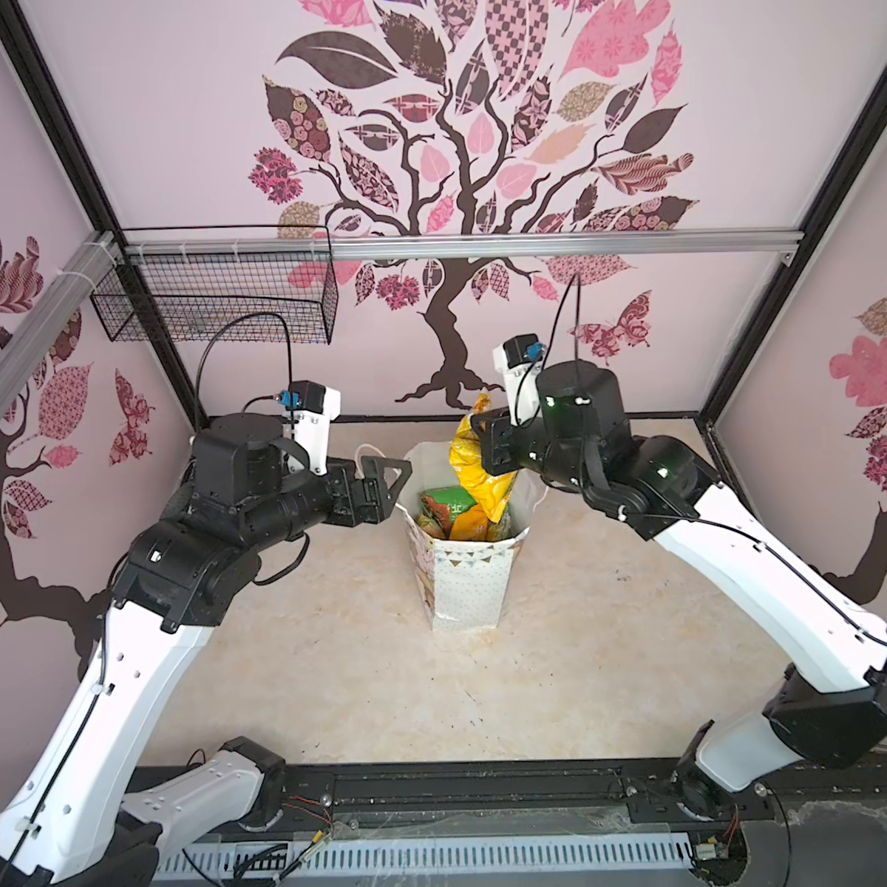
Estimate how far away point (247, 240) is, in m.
0.936
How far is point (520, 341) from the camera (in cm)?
55.5
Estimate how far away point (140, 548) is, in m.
0.414
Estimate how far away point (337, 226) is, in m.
0.933
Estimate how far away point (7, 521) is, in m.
0.718
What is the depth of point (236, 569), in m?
0.428
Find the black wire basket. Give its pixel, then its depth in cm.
(274, 287), 109.3 cm
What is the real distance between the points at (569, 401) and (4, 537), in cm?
75.2
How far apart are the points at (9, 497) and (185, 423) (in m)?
0.534
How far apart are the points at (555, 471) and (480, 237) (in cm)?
59.3
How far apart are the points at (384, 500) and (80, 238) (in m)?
0.741
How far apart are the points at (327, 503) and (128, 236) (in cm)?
73.1
